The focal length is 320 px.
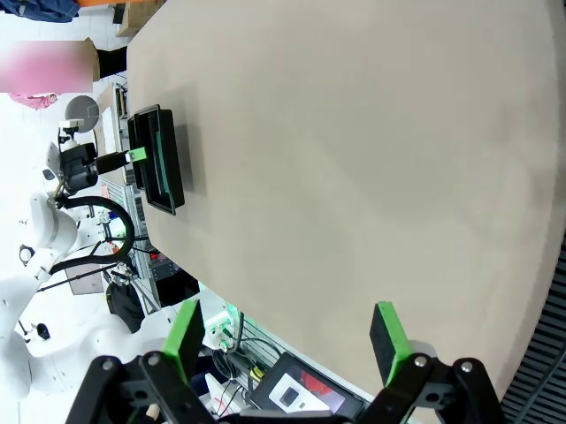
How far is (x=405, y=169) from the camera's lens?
0.801ft

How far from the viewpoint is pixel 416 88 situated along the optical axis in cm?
21.6

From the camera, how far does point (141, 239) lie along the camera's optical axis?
5.764 feet

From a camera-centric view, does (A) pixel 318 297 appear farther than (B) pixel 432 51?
Yes

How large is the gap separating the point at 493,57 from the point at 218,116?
36.5 cm

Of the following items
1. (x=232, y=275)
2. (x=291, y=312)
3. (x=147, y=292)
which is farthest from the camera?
(x=147, y=292)

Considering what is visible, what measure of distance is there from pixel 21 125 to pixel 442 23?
3286 millimetres

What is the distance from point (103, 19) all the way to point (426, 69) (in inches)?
143.01

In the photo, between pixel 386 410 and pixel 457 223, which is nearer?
pixel 386 410

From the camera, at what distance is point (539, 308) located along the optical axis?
0.571 feet

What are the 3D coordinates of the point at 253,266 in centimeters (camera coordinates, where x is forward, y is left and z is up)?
(46.5, 4.3, -6.7)

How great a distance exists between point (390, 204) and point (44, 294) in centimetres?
323.2

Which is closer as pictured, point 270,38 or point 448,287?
point 448,287

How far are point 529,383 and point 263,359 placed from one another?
29.99 inches

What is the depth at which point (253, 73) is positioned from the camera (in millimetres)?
356

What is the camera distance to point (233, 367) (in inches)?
38.28

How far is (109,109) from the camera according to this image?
1586 mm

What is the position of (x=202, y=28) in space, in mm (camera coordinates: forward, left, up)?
(417, 124, 298)

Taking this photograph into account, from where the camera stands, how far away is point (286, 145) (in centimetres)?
34.7

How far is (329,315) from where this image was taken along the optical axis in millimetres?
363

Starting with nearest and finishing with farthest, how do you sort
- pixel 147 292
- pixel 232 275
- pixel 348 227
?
1. pixel 348 227
2. pixel 232 275
3. pixel 147 292

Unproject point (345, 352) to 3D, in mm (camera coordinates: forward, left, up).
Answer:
(357, -76, -160)

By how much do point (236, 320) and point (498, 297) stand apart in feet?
2.48
